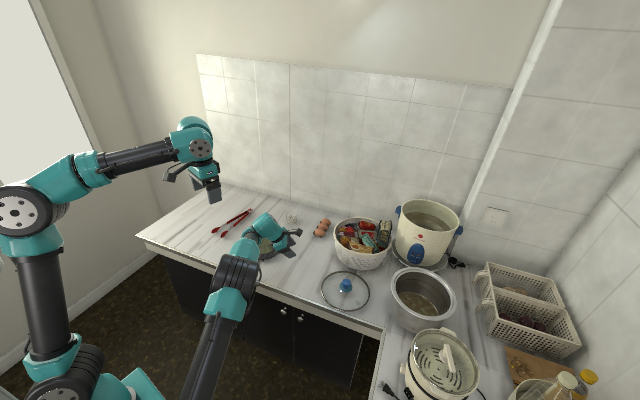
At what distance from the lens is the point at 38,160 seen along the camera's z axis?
149.1cm

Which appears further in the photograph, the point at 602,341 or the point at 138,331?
the point at 138,331

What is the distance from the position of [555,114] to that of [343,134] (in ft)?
2.729

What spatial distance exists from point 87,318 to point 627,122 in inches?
119.27

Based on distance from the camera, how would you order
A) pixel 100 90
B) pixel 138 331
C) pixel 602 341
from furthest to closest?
pixel 138 331
pixel 100 90
pixel 602 341

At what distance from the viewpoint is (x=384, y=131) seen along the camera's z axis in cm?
129.5

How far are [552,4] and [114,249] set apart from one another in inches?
109.93

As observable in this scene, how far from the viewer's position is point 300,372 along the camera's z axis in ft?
5.461

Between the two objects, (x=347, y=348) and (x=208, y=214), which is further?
(x=208, y=214)

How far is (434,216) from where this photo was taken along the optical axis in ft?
4.497

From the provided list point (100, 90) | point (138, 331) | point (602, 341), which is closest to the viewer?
point (602, 341)

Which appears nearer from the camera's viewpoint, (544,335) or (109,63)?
(544,335)

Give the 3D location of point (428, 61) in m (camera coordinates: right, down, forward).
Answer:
(0.445, -0.568, 1.095)

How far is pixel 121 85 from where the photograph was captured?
1.795m

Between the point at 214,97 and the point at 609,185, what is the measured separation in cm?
185.3

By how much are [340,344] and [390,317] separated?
0.399 m

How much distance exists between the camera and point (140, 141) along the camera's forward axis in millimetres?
2008

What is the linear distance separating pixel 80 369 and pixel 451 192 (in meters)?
1.485

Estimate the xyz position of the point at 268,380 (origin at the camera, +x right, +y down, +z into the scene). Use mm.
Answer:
(-312, 1093, 1618)

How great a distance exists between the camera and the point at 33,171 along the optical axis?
148.2 centimetres

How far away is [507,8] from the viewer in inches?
36.75

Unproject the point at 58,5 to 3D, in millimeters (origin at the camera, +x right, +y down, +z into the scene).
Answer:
(-1389, -1033, 1418)

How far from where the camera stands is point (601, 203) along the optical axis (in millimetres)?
999
